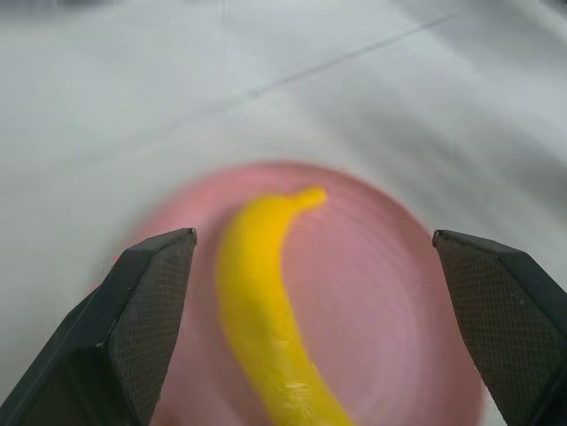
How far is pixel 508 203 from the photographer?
284mm

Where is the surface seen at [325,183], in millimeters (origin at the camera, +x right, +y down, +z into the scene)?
(29, -22, 242)

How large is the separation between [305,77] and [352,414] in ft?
0.895

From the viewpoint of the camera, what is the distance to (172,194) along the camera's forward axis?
0.720 feet

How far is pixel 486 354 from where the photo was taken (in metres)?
0.077

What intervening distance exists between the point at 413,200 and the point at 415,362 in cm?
12.0

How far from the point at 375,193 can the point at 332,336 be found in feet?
0.352

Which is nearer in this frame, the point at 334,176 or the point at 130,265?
the point at 130,265

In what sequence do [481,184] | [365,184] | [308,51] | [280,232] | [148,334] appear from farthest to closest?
[308,51] → [481,184] → [365,184] → [280,232] → [148,334]

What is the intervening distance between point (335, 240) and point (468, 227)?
10.9 centimetres

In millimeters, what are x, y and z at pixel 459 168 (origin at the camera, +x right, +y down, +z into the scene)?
(149, -40, 296)

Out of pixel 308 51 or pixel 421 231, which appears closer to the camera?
pixel 421 231

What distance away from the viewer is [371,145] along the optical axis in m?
0.288

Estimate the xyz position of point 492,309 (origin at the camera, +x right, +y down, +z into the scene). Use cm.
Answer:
(4.5, 2.1, 7.6)

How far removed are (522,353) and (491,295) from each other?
0.53 inches

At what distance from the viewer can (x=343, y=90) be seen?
325 mm

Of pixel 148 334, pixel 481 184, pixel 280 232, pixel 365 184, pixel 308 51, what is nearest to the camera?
pixel 148 334

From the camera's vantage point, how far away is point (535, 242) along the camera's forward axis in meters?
0.265

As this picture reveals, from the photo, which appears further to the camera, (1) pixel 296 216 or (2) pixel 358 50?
(2) pixel 358 50

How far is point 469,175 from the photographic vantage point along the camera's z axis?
29.3 cm

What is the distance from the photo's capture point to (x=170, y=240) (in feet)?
0.290

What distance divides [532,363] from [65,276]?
195mm

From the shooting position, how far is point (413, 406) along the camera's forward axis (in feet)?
0.581
